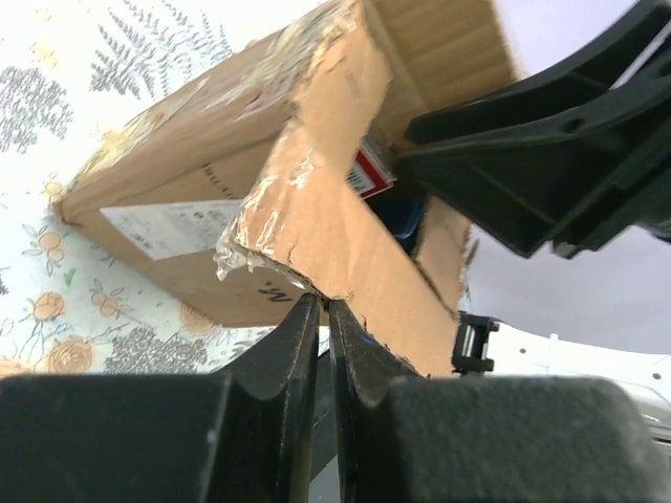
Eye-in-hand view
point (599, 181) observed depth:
16.6 centimetres
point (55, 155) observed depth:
28.1 centimetres
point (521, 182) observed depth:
18.7 centimetres
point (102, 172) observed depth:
22.8 centimetres
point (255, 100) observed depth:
16.2 centimetres
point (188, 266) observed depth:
27.1 centimetres
